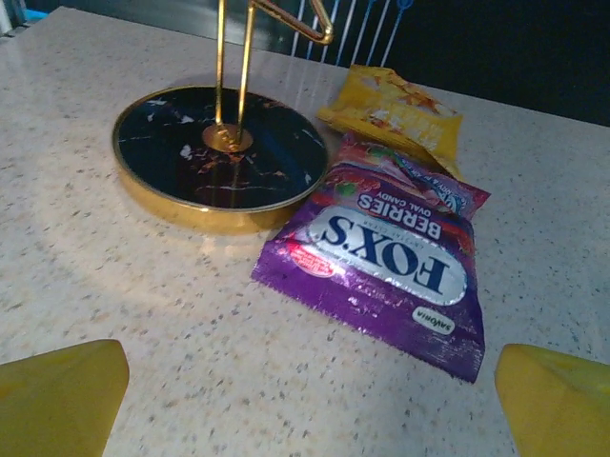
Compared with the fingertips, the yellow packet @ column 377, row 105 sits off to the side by 6 centimetres right.
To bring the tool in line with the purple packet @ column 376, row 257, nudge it right.
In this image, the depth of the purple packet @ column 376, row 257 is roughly 21 centimetres.
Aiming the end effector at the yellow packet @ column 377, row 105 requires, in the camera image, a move up.
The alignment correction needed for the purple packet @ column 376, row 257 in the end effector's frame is 4 centimetres right and 4 centimetres down.
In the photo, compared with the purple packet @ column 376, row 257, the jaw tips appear lower.
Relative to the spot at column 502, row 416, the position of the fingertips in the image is higher.
